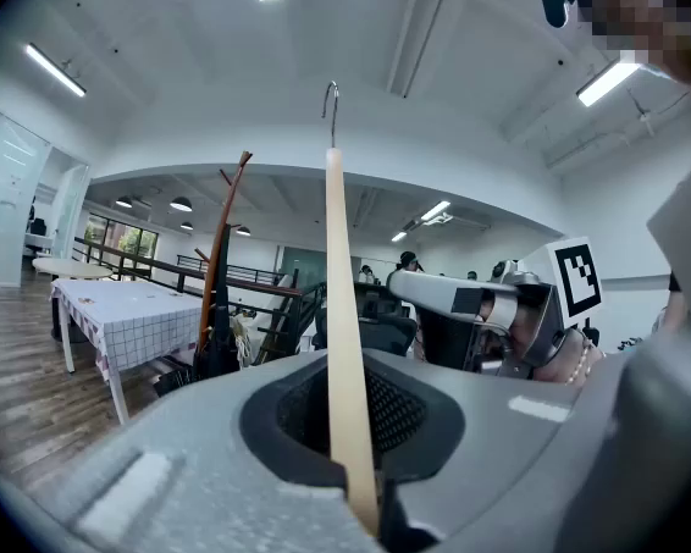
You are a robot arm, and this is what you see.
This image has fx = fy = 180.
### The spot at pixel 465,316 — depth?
0.13 m

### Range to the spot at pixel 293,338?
1.58 m

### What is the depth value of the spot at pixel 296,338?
1.59 m

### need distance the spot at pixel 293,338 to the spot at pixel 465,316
1.64 m

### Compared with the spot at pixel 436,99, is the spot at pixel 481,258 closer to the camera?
no

